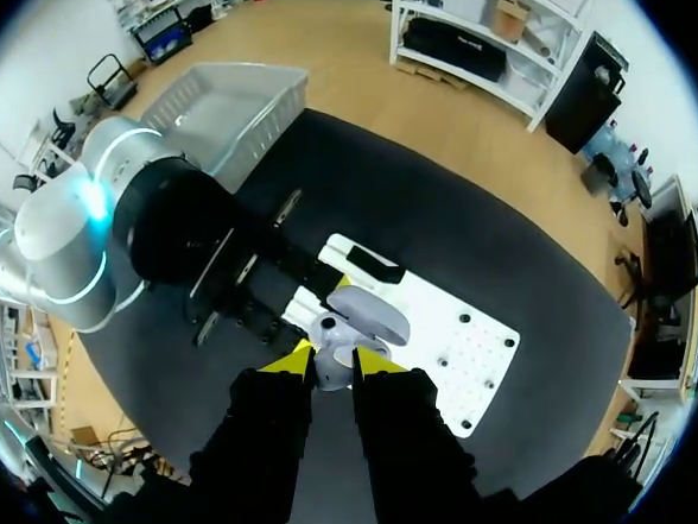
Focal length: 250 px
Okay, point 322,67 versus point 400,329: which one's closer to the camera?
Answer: point 400,329
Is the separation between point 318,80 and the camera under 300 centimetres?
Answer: Yes
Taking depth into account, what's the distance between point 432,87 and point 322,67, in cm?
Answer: 81.7
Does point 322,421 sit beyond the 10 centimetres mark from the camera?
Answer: Yes
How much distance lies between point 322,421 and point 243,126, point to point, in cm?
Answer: 49.8
